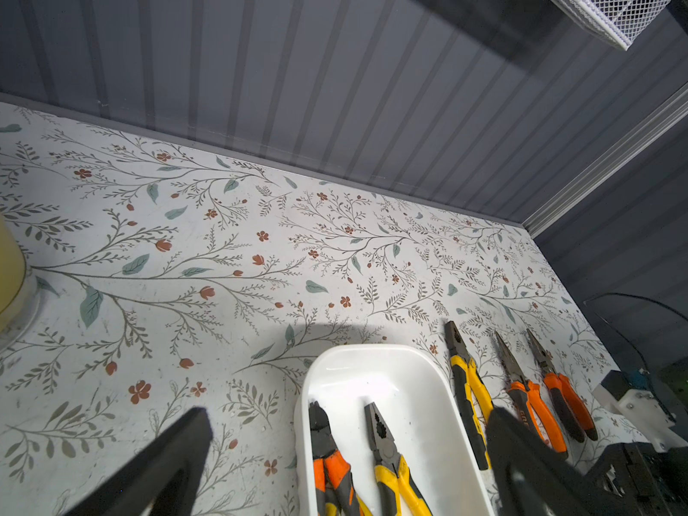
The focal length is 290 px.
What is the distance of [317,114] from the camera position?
48.9cm

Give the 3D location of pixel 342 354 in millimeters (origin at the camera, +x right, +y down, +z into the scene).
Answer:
(-1, 89, 284)

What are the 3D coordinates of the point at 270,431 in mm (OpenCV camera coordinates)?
(-69, 153, 274)

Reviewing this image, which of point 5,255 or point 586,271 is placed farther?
point 586,271

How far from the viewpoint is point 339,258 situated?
1.442ft

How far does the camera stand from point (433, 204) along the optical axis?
65.2cm

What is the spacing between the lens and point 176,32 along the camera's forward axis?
0.373 m

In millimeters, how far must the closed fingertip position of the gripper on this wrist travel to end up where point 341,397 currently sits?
242

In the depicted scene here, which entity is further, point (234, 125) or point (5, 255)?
point (234, 125)

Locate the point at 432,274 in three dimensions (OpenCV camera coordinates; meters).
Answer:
(0.156, 0.027, 0.511)

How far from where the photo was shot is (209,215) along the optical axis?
38.6cm

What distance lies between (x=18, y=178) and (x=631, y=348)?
1.051m

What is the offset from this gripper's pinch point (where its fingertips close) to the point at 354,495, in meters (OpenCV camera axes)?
(0.008, 0.137, 0.148)

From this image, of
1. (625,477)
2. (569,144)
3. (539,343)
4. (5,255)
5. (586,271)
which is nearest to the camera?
(5,255)

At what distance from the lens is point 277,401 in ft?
0.955

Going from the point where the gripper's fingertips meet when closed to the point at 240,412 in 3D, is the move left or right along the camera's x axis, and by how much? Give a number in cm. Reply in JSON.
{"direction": "left", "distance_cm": 9.8}

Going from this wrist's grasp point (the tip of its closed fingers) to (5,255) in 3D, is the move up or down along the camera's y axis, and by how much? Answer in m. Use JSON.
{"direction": "up", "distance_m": 0.052}

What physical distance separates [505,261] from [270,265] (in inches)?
20.60

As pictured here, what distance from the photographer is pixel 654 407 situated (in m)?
0.323

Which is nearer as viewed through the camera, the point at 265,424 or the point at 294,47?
the point at 265,424

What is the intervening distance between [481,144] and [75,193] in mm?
665

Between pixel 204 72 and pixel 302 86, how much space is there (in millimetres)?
139

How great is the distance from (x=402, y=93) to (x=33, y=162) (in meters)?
0.501

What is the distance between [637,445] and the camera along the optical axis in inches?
12.55

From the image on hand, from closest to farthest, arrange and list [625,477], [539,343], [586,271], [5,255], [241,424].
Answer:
1. [5,255]
2. [241,424]
3. [625,477]
4. [539,343]
5. [586,271]

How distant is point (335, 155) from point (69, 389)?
1.560 feet

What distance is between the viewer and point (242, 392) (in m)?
0.283
